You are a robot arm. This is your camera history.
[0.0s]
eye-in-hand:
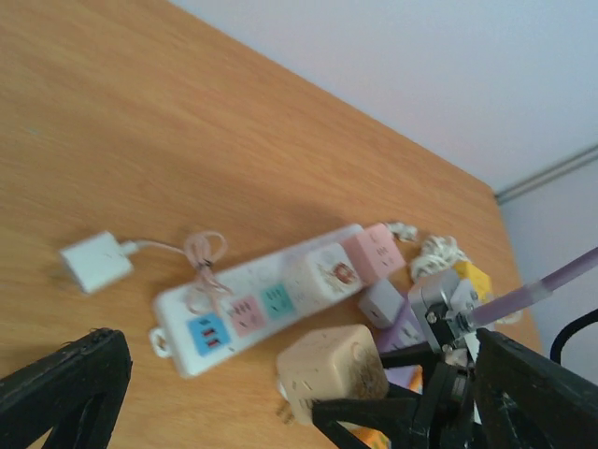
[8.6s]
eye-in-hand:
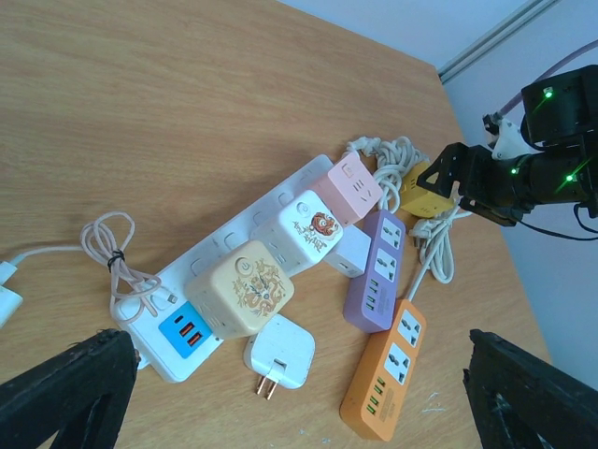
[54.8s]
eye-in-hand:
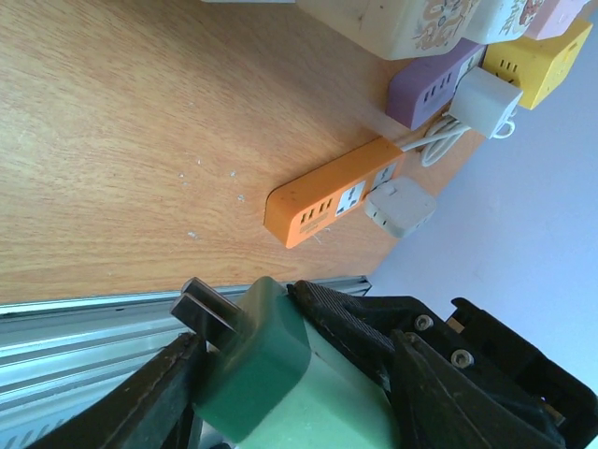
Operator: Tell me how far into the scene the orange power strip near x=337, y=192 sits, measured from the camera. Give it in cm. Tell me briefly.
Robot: Depth: 31.8cm.
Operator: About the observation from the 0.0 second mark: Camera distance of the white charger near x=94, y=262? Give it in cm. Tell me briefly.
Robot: Close to 30.9cm.
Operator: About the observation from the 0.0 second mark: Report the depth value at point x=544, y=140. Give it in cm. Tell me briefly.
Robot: It's 77.9cm away.
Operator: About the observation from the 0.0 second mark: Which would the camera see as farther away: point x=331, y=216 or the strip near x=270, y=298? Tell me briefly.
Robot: Point x=331, y=216 sits farther back.
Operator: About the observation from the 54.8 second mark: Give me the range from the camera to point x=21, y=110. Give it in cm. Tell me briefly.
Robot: It's about 14.3cm away.
